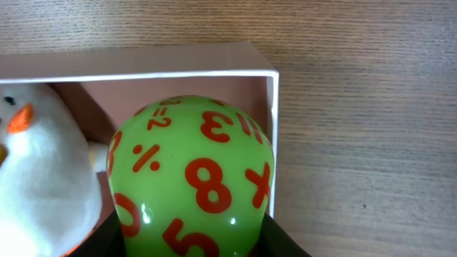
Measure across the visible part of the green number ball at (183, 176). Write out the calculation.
Physical span ≈ 4.8 cm
Opposite edges: (108, 176), (273, 176)
Span in the image = 273 - 108 = 165 px
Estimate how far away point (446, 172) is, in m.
0.188
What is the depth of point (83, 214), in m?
0.175
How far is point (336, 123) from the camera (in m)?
0.184
